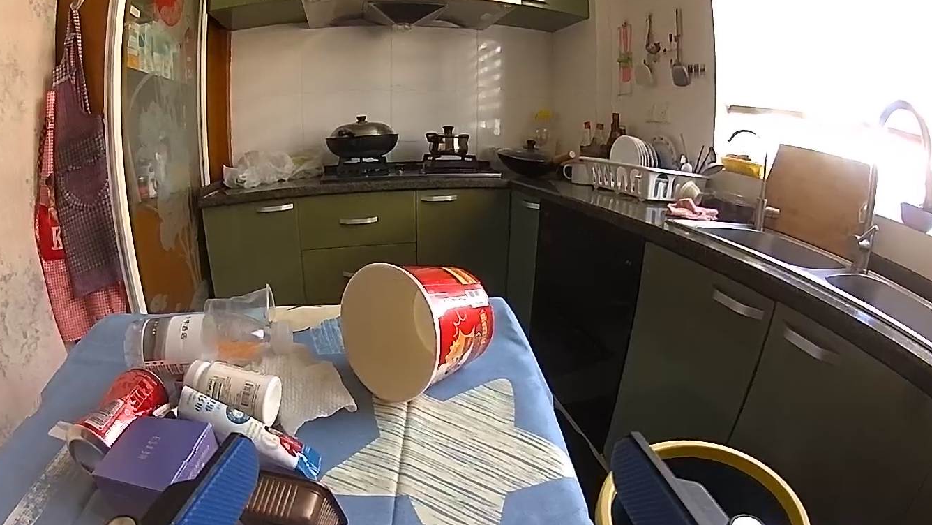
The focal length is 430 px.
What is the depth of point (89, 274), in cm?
93.3
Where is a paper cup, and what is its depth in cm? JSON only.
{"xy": [412, 325], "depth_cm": 36.7}
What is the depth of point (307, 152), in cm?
191.5
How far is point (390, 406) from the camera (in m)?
0.404
